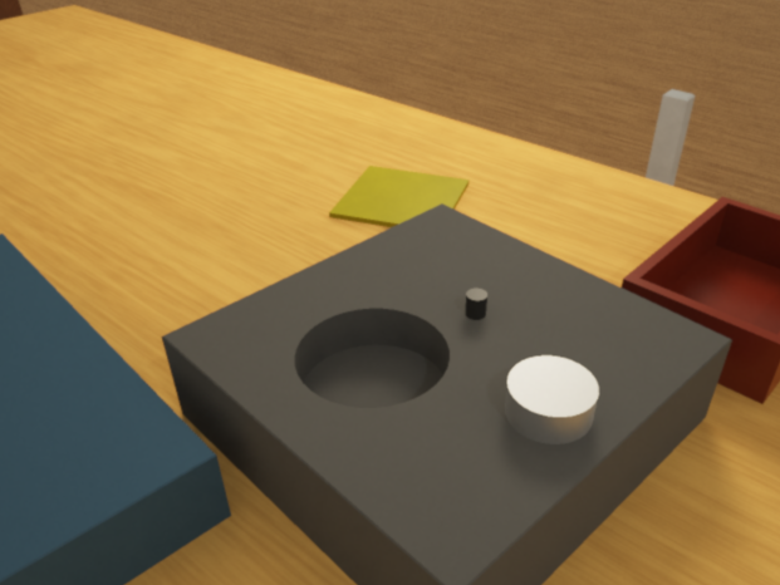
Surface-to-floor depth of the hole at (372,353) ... 1.8 cm
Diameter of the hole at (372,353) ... 5.5 cm
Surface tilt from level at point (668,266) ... 90°
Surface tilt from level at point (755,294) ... 0°
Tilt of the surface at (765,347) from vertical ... 1°
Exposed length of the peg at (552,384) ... 1.2 cm
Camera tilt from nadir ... 55°
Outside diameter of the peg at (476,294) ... 0.8 cm
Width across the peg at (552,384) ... 2.8 cm
